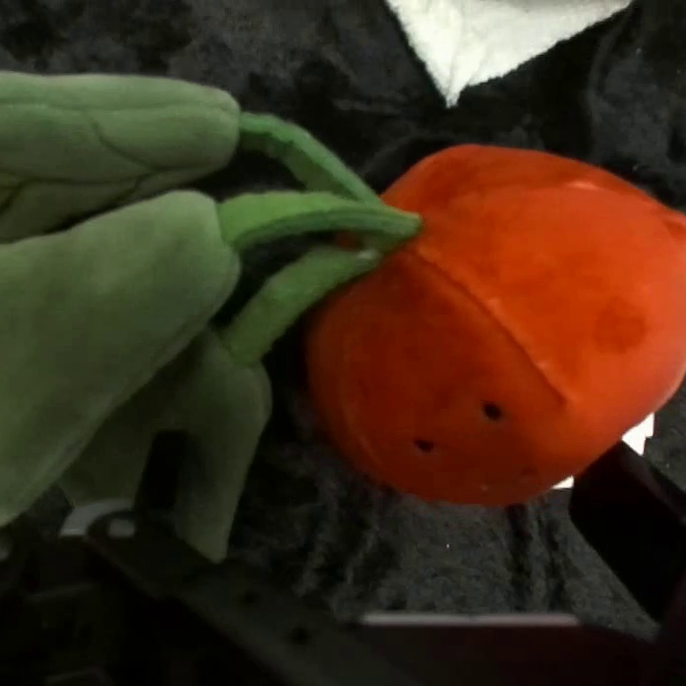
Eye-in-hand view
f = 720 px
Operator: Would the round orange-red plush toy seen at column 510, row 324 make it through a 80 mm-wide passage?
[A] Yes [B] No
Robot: [A]
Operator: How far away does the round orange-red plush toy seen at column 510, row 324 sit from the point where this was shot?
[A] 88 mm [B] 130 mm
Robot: [B]
